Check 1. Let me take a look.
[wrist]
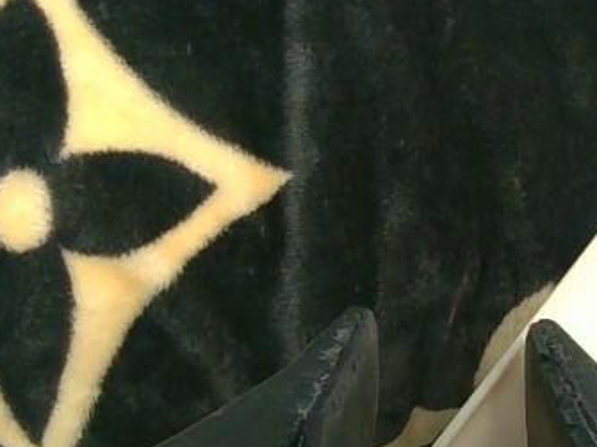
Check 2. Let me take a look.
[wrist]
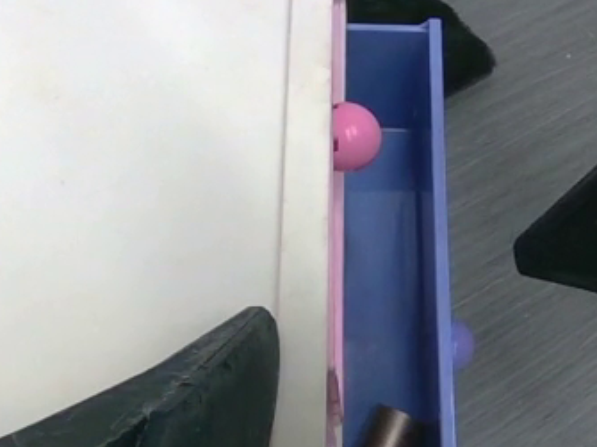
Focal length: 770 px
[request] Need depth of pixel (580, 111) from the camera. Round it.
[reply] approximately 0.44 m
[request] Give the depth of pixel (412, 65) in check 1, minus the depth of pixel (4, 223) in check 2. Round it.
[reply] 0.04 m
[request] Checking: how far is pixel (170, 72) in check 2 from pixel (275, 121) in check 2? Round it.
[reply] approximately 0.03 m
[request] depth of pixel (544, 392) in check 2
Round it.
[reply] approximately 0.37 m
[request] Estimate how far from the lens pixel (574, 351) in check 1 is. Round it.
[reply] approximately 0.11 m
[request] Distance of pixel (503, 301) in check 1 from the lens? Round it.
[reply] approximately 0.25 m
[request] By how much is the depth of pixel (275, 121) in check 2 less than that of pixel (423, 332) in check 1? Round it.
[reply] 0.06 m
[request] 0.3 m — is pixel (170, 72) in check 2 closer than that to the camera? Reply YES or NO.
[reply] YES
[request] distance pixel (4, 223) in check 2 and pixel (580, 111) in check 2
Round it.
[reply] approximately 0.34 m
